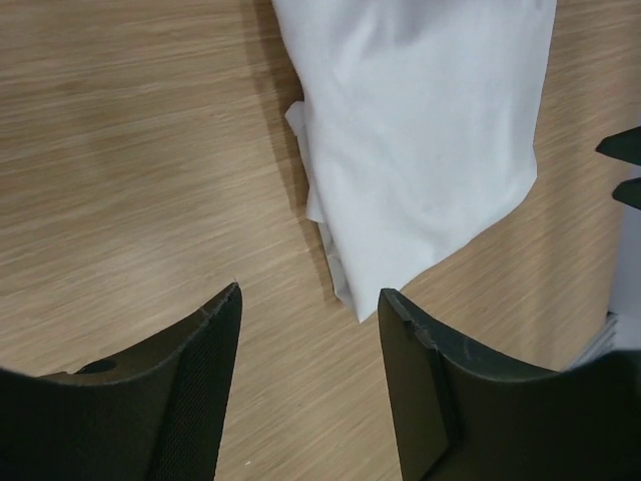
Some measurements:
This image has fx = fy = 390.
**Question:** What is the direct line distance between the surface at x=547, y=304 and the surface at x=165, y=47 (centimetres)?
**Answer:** approximately 57.7 centimetres

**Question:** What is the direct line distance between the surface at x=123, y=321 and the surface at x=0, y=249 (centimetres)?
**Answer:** approximately 7.0 centimetres

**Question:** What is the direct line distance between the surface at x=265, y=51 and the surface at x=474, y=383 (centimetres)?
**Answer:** approximately 22.9 centimetres

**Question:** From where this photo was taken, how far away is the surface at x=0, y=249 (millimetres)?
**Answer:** approximately 185 millimetres

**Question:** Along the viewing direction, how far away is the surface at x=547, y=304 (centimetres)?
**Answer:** approximately 56.5 centimetres

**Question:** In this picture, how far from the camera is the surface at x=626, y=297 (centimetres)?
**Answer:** approximately 73.1 centimetres

